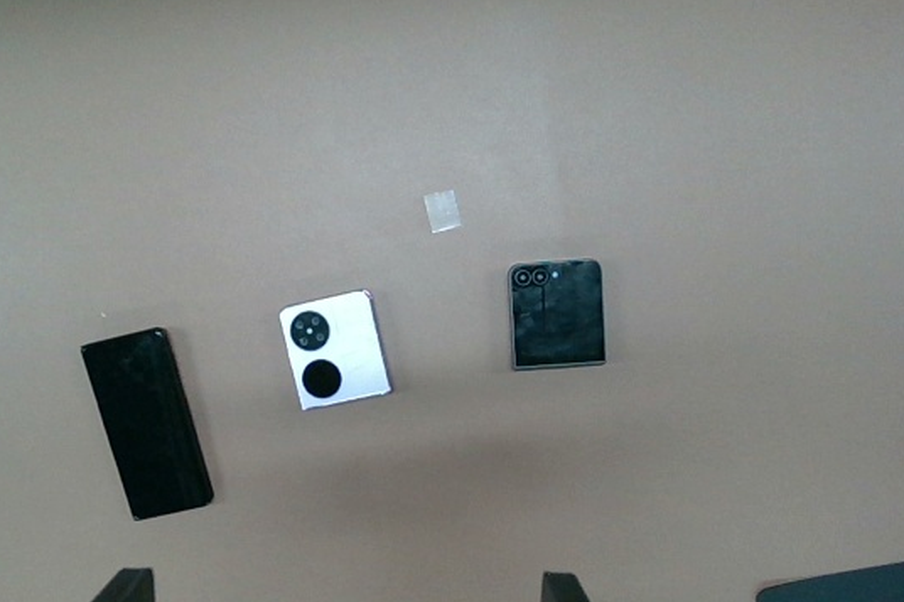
> Before I go further, how long is the black phone seen at (134, 373)? Answer in cm. A rough figure will do.
I make the black phone seen at (134, 373) about 16 cm.
> 3.3 cm of clearance, enough for the black phone seen at (134, 373)? True or false?
False
> What's the z-distance of the black phone seen at (134, 373) from the camera? Answer in cm. A rough figure will do.
The depth is 55 cm.
